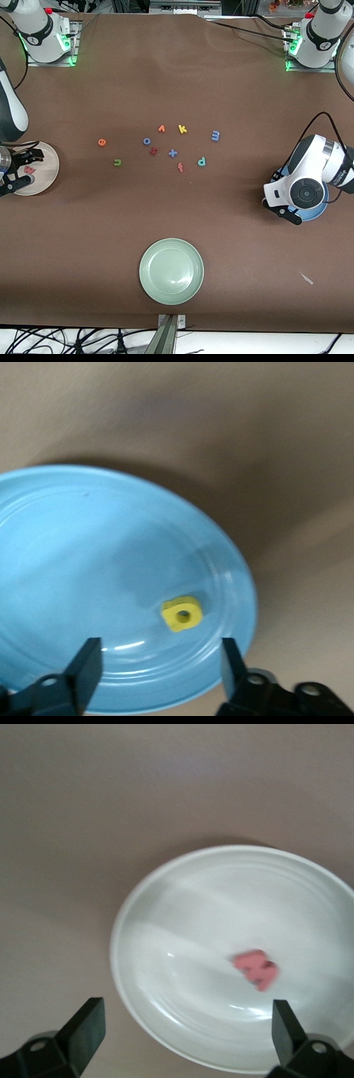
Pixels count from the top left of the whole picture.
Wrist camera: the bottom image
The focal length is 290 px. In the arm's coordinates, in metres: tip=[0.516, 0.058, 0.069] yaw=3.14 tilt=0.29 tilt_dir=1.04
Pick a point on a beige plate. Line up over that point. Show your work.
Beige plate: pixel (193, 915)
Where the gripper would land: (207, 946)
Error right in the picture ~ -0.011 m
Error up in the picture ~ 0.027 m
Picture right, in the arm's axes = (cos(yaw), sin(yaw)) = (cos(3.14), sin(3.14)) = (-1.000, 0.002)
Picture up, in the arm's axes = (-sin(yaw), cos(yaw)) = (-0.002, -1.000)
Move = error right * picture right + error up * picture up = -0.011 * (-1.000, 0.002) + 0.027 * (-0.002, -1.000) = (0.011, -0.027) m
Goal = tip + move = (0.516, 0.058) + (0.011, -0.027) = (0.527, 0.031) m
Distance to move = sqrt(0.011**2 + (-0.027)**2) = 0.029 m
Already lined up (within 0.02 m)? 0.029 >= 0.02, so no
